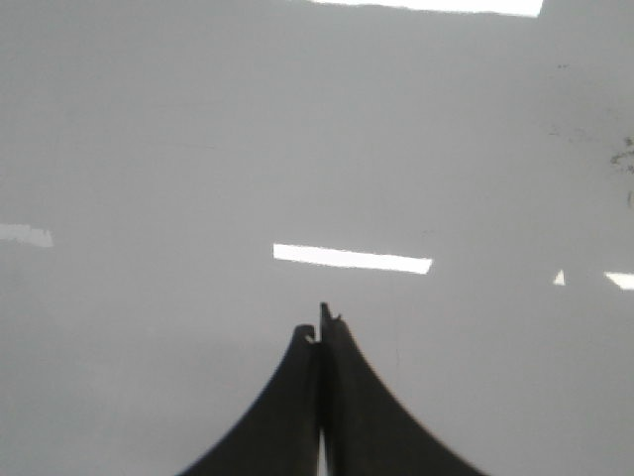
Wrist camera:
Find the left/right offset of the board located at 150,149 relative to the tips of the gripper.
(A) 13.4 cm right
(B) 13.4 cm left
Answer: B
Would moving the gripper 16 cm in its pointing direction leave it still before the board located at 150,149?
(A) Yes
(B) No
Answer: A
